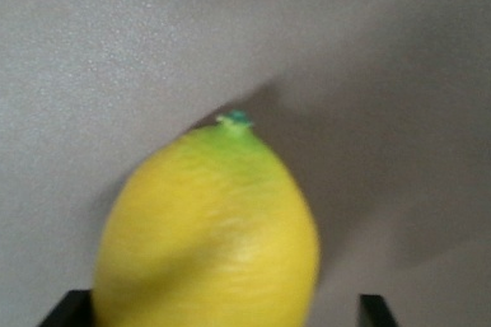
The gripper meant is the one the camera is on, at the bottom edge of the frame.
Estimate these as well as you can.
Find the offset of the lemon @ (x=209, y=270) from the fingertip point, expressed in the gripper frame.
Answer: Left 0.2 centimeters, up 3.1 centimeters, back 3.5 centimeters.
